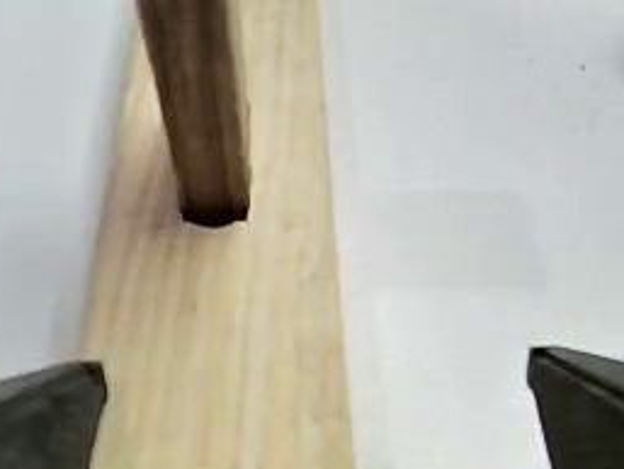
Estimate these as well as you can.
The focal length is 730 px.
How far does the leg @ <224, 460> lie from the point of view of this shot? ~0.097 metres
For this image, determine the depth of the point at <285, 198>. ~0.135 metres
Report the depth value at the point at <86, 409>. ~0.090 metres
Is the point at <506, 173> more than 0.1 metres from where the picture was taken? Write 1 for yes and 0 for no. 1
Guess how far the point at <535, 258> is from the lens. ~0.164 metres
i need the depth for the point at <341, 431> ~0.103 metres
